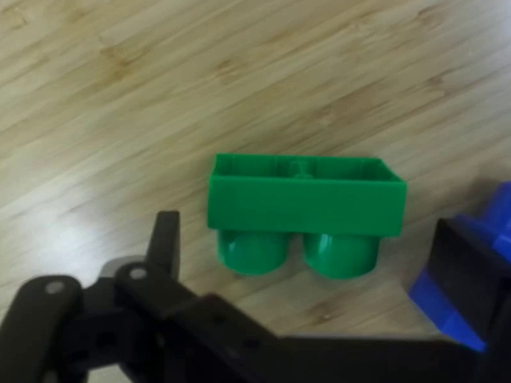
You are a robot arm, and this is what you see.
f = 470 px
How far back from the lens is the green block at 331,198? 13.9 cm
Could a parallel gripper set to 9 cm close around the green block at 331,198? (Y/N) Y
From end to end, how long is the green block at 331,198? 5.7 cm
